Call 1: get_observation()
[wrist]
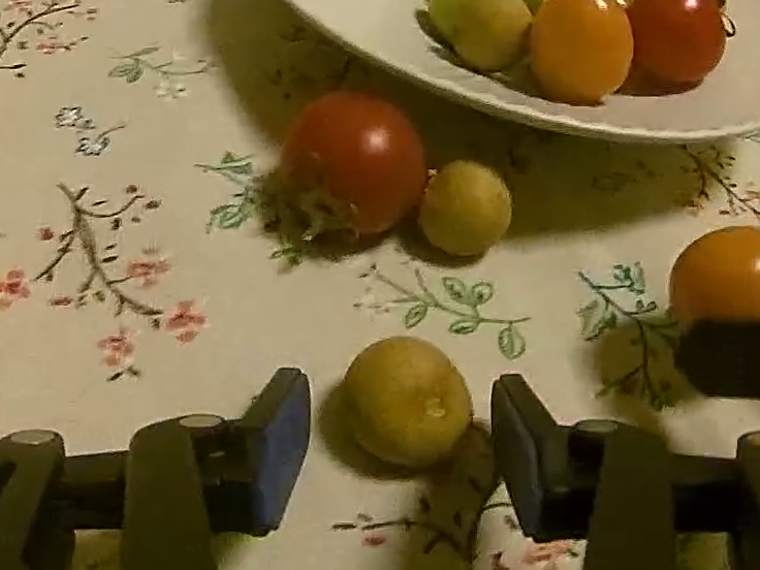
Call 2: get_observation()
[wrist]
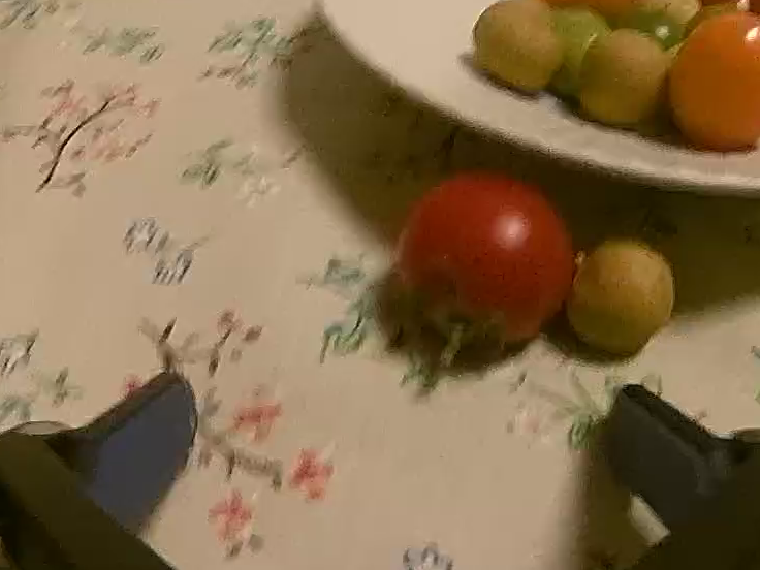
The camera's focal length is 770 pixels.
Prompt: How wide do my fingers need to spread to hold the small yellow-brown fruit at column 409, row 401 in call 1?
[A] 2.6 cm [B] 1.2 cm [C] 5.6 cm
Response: A

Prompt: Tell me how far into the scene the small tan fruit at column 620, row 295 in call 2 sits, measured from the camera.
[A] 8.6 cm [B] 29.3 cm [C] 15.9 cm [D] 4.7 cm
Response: C

